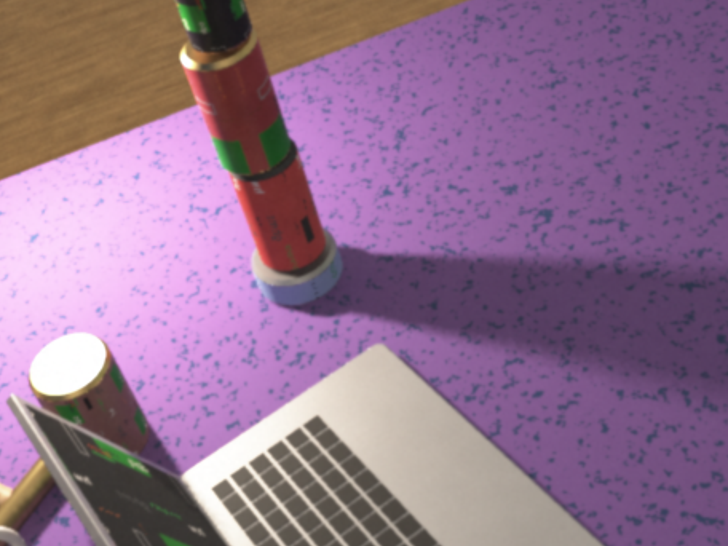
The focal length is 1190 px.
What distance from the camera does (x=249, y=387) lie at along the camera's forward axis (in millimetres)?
1081

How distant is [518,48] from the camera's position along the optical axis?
1358 mm

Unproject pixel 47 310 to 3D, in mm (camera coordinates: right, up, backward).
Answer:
(-327, -39, -1212)

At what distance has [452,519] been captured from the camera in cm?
92.6

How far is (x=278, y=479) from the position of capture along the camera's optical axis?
985 mm

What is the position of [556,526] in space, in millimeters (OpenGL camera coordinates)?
(143, -189, -905)

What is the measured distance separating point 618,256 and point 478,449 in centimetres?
24.9

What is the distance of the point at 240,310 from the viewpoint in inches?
45.40

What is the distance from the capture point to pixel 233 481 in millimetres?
993

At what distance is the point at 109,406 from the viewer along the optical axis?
3.263ft

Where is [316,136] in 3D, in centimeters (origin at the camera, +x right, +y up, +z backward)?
(-5.3, 15.2, -132.2)

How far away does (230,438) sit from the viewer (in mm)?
1043

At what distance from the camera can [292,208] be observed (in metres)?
1.07
